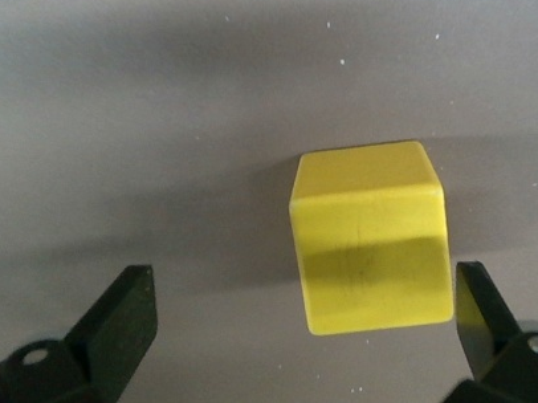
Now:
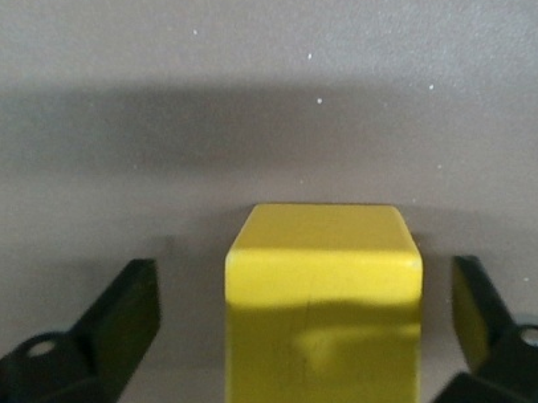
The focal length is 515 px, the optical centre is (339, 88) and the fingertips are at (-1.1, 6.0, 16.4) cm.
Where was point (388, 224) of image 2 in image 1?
[413, 160]
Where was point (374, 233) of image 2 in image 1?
[402, 170]
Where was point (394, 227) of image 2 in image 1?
[418, 162]
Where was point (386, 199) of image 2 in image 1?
[409, 135]
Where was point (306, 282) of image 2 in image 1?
[353, 217]
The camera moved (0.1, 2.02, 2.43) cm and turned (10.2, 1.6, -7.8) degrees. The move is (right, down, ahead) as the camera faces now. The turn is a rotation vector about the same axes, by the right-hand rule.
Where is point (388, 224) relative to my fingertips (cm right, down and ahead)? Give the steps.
Same point in image 1: (413, 160)
Lens distortion: small
Corrected for the turn = (413, 160) rotated by (-10.2, -1.6, 7.8) degrees = (384, 265)
Parallax in y = 265 − 224 = 41 px
Pixels from centre = 265 − 88 = 177 px
Depth = (focal length × move down − pixels from centre × move ahead) / parallax = (515 × 2.02 − 177 × 2.43) / 41 = (1040.3 − 430.11) / 41 = 610.19 / 41 = 14.9 cm
Right of the camera = (x − centre x) × depth / focal length = (388 − 339) × 14.9 / 515 = 1.4 cm
Down from the camera = (y − centre y) × depth / focal length = (224 − 88) × 14.9 / 515 = 3.9 cm
From the fingertips = (right, down, depth) − fingertips = (1.4, 3.9, 14.9) − (-1.1, 6.0, 16.4) = (2.5, -2.1, -1.5) cm
Between the fingers? no
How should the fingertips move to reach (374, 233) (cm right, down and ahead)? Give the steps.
Same point in image 1: (402, 170)
Lens distortion: small
Corrected for the turn = (402, 170) rotated by (-10.2, -1.6, 7.8) degrees = (371, 274)
Parallax in y = 274 − 233 = 41 px
Pixels from centre = 274 − 88 = 186 px
Depth = (focal length × move down − pixels from centre × move ahead) / parallax = (515 × 2.02 − 186 × 2.43) / 41 = (1040.3 − 451.98) / 41 = 588.32 / 41 = 14.3 cm
Right of the camera = (x − centre x) × depth / focal length = (374 − 339) × 14.3 / 515 = 1.0 cm
Down from the camera = (y − centre y) × depth / focal length = (233 − 88) × 14.3 / 515 = 4.0 cm
From the fingertips = (right, down, depth) − fingertips = (1.0, 4.0, 14.3) − (-1.1, 6.0, 16.4) = (2.1, -2.0, -2.1) cm
Between the fingers? no
